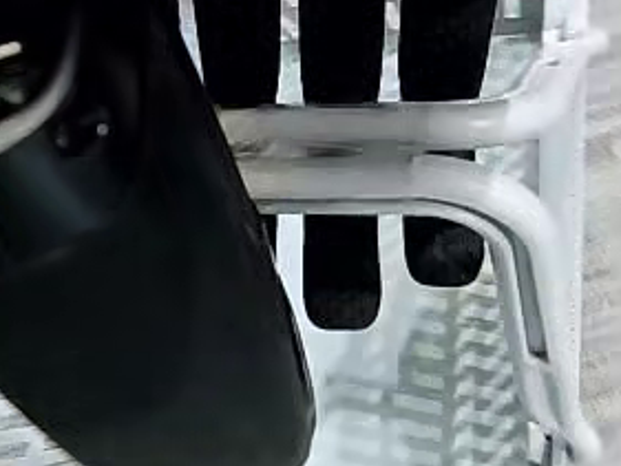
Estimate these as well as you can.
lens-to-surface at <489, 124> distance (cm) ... 10.0
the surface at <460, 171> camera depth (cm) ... 9.9
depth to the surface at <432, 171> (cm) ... 9.8
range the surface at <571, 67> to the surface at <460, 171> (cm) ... 5.1
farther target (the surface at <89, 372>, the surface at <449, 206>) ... surface at <449, 206>
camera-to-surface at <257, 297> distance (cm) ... 7.9
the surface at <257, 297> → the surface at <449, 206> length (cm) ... 3.7
